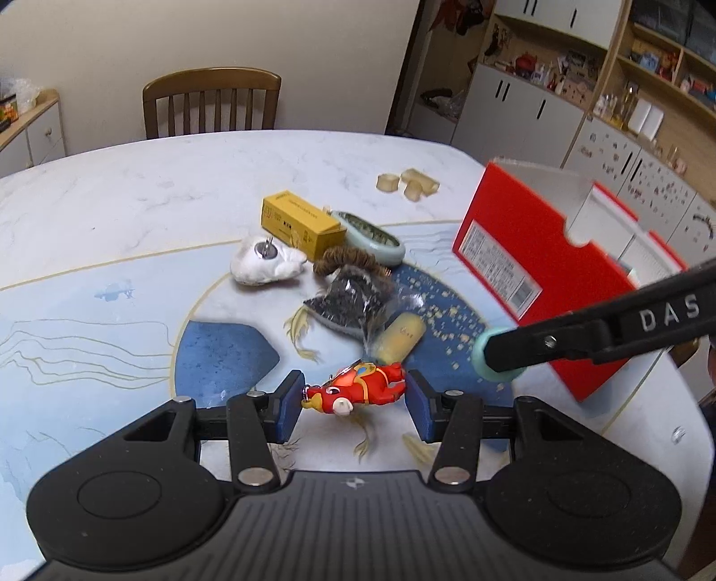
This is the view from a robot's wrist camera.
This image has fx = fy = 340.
[INFO] the small plush seen at <262, 261> actual length: 60 mm.
[INFO] front-most of the red dragon keychain seen at <364, 382>, the small plush seen at <262, 261>: The red dragon keychain.
